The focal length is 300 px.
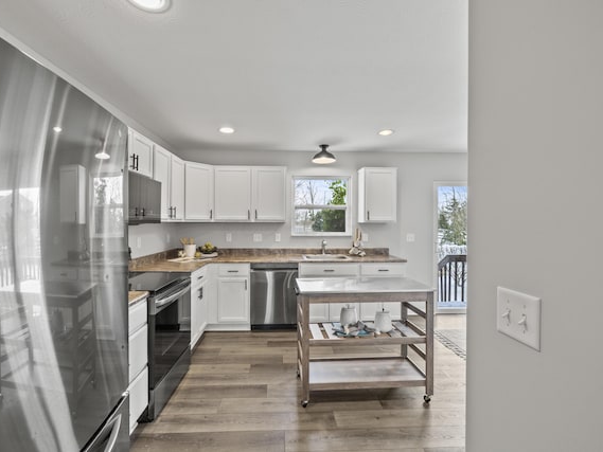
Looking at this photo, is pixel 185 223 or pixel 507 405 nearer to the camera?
pixel 507 405

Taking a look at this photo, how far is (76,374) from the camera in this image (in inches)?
35.1

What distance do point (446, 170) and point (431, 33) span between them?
337 centimetres

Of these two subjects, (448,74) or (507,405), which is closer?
(507,405)

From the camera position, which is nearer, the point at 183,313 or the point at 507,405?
the point at 507,405

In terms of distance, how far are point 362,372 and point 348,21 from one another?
2403mm

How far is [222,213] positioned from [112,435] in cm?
330

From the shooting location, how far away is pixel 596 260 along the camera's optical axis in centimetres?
55

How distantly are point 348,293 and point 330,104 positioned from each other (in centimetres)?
171

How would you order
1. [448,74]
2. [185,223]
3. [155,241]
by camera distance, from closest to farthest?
[448,74]
[155,241]
[185,223]

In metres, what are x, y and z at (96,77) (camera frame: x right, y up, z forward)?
(-1.53, 1.11, 2.22)

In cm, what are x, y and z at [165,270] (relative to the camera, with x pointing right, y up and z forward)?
(-134, -44, 294)

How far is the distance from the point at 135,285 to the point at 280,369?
150cm

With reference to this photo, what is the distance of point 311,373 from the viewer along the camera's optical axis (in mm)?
2421

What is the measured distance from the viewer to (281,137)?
3.86 meters

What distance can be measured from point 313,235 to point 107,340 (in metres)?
3.68

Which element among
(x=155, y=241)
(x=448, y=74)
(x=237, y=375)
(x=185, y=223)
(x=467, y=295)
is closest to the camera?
(x=467, y=295)

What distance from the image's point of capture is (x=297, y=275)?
12.9 feet

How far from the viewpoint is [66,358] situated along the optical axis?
0.84m

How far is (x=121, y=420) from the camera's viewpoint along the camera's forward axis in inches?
47.6

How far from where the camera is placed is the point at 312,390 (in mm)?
2263

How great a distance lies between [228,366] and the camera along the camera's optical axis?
112 inches

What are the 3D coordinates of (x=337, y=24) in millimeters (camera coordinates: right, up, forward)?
(195, 1107, 1684)
